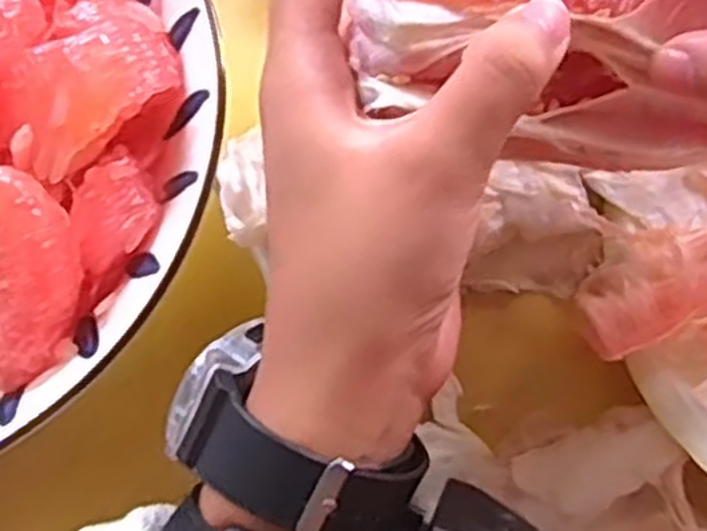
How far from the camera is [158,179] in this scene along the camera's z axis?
10.69 inches

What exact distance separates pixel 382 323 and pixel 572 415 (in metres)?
0.111

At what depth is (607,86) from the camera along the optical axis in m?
0.217

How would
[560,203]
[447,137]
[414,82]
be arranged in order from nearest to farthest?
[447,137] → [414,82] → [560,203]

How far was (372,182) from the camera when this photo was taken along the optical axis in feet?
0.617

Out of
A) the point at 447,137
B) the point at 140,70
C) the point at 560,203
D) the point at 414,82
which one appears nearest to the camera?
the point at 447,137

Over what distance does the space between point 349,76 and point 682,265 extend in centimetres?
12.0

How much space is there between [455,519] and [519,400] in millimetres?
63

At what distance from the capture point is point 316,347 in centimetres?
19.1

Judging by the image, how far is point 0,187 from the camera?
0.762 feet

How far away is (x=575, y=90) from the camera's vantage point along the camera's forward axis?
0.218m

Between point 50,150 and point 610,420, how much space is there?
0.591 feet

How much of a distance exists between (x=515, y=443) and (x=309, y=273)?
112 millimetres

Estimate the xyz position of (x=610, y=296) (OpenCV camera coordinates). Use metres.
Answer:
(0.080, 0.010, 0.260)

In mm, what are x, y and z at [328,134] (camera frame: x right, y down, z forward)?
(-5, -30, 199)

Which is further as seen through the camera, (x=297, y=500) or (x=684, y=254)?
(x=684, y=254)

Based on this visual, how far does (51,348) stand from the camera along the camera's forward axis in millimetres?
239

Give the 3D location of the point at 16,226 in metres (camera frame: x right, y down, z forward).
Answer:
(-0.083, -0.010, 0.230)

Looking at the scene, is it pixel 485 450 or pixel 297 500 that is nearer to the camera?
pixel 297 500

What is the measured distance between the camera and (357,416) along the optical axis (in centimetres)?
19.6

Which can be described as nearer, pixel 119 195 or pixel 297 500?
pixel 297 500

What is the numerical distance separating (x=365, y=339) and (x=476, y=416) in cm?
9.6

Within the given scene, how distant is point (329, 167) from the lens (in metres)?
0.196
